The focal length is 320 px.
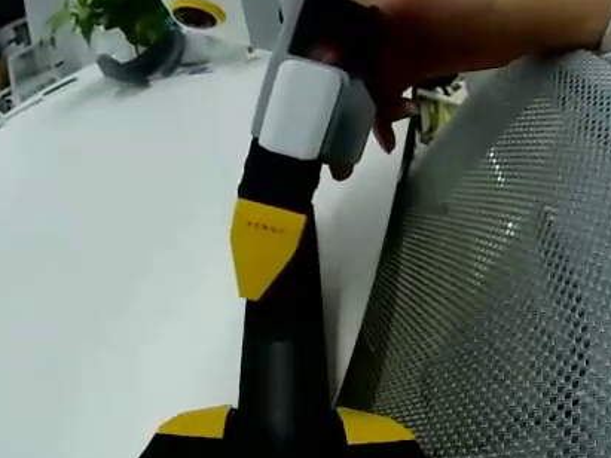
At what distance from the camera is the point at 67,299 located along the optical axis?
0.516ft

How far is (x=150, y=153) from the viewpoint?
0.930 feet

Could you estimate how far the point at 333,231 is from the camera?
20.2 cm

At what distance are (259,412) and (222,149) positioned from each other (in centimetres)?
24.2

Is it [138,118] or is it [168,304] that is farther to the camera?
[138,118]

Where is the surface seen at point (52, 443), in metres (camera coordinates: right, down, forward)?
(-0.127, 0.107, 0.091)

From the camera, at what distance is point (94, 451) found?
0.095 meters

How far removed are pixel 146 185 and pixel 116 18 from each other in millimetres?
479

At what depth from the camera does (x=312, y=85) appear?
0.086 m

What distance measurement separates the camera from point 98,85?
1.781 feet

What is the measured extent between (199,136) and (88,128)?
21.2 centimetres

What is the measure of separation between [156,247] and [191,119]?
0.209 metres

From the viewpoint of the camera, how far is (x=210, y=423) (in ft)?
0.267

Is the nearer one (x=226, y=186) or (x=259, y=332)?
(x=259, y=332)

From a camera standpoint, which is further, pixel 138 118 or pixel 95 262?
pixel 138 118

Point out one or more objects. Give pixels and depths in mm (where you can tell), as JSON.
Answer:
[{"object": "potted plant", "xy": [118, 6], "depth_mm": 410}, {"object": "chair", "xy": [571, 315]}, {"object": "remote", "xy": [281, 373], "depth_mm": 104}]

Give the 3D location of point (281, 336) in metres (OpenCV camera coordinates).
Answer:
(-0.009, 0.041, 0.114)

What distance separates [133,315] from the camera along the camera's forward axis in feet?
0.502
